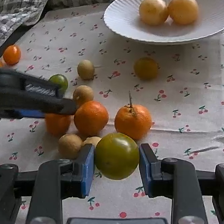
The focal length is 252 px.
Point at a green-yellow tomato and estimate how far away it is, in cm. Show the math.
Pixel: (117, 155)
Edge pixels: (116, 132), (116, 180)
Span in pixels = 180 - 132 = 48 px
True span ≈ 2.7 cm
Distance from the camera = focal length · true span / span in pixels = 252 · 2.7 / 48 = 14.2 cm
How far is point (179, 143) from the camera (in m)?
0.245
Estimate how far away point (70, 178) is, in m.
0.095
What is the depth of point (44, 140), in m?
0.280
